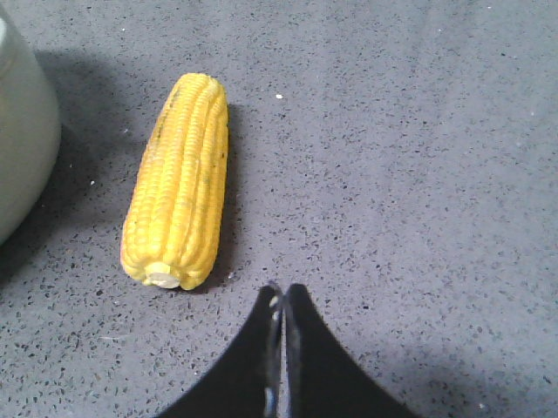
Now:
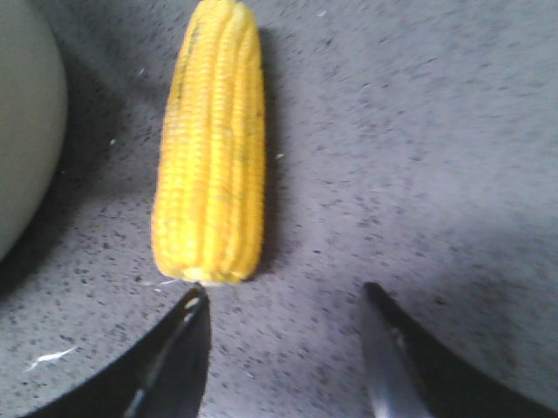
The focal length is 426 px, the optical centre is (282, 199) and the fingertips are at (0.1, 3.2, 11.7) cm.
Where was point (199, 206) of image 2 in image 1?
[166, 209]
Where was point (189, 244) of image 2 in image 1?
[155, 237]
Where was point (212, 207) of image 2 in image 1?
[177, 211]
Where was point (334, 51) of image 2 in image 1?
[287, 122]
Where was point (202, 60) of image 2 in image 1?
[181, 111]
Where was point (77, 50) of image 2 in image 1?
[71, 113]
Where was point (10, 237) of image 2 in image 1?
out of view
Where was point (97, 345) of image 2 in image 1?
[50, 351]
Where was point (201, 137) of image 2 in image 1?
[174, 161]
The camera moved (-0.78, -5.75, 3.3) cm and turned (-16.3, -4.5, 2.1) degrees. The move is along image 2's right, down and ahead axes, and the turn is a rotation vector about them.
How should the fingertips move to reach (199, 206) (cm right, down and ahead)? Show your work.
In image 1: (166, 209)
Lens distortion: small
With the camera's turn undone = (166, 209) rotated by (16.3, 4.5, -2.1) degrees = (196, 90)
Parallax in y = 90 - 206 = -116 px
Pixels from centre = 90 - 199 = -109 px
Depth = (focal length * move down - pixels from centre * move ahead) / parallax = (426 * (-5.75) - (-109) * 3.3) / (-116) = (-2449.5 - (-359.7)) / (-116) = -2089.8 / (-116) = 18.0 cm
Right of the camera = (x - centre x) * depth / focal length = (199 - 282) * 18.0 / 426 = -3.5 cm
Down from the camera = (y - centre y) * depth / focal length = (206 - 199) * 18.0 / 426 = 0.3 cm
Offset = (right, down, depth) - fingertips = (-3.5, 0.3, 18.0) - (0.1, 3.2, 11.7) = (-3.6, -2.9, 6.3) cm
Between the fingers? no
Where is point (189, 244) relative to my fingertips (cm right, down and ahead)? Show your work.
In image 1: (155, 237)
Lens distortion: small
With the camera's turn undone = (155, 237) rotated by (16.3, 4.5, -2.1) degrees = (189, 119)
Parallax in y = 119 - 244 = -125 px
Pixels from centre = 119 - 199 = -80 px
Depth = (focal length * move down - pixels from centre * move ahead) / parallax = (426 * (-5.75) - (-80) * 3.3) / (-125) = (-2449.5 - (-264)) / (-125) = -2185.5 / (-125) = 17.5 cm
Right of the camera = (x - centre x) * depth / focal length = (189 - 282) * 17.5 / 426 = -3.8 cm
Down from the camera = (y - centre y) * depth / focal length = (244 - 199) * 17.5 / 426 = 1.8 cm
Offset = (right, down, depth) - fingertips = (-3.8, 1.8, 17.5) - (0.1, 3.2, 11.7) = (-3.9, -1.4, 5.8) cm
Between the fingers? no
